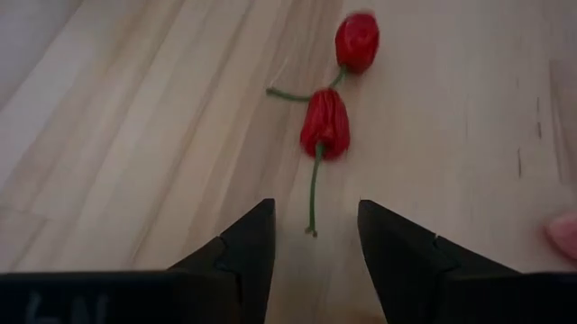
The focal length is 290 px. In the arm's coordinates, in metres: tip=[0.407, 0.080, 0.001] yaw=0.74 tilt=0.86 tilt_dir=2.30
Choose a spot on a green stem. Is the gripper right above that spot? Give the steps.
Green stem: pixel (319, 149)
Where the gripper would land: (316, 221)
Gap right in the picture ≈ 0.002 m
Gap up in the picture ≈ 0.028 m
Picture right, in the arm's axes = (cos(yaw), sin(yaw)) = (cos(0.74), sin(0.74)) = (0.738, 0.674)
Picture up, in the arm's axes = (-sin(yaw), cos(yaw)) = (-0.674, 0.738)
Move = gap right * picture right + gap up * picture up = 0.002 * (0.738, 0.674) + 0.028 * (-0.674, 0.738) = (-0.017, 0.022) m
New position = tip + move = (0.407, 0.080) + (-0.017, 0.022) = (0.390, 0.102) m
Length of the move = sqrt((-0.017)^2 + 0.022^2) = 0.028 m
Lined up (within 0.02 m)? 0.028 >= 0.02, so no
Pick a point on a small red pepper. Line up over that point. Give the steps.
Small red pepper: pixel (357, 32)
Where the gripper would land: (316, 221)
Gap right in the picture ≈ 0.020 m
Gap up in the picture ≈ 0.077 m
Picture right, in the arm's axes = (cos(yaw), sin(yaw)) = (cos(0.74), sin(0.74)) = (0.738, 0.674)
Picture up, in the arm's axes = (-sin(yaw), cos(yaw)) = (-0.674, 0.738)
Move = gap right * picture right + gap up * picture up = 0.020 * (0.738, 0.674) + 0.077 * (-0.674, 0.738) = (-0.037, 0.070) m
New position = tip + move = (0.407, 0.080) + (-0.037, 0.070) = (0.370, 0.150) m
Length of the move = sqrt((-0.037)^2 + 0.070^2) = 0.079 m
Lined up already (within 0.02 m)? 0.079 >= 0.02, so no
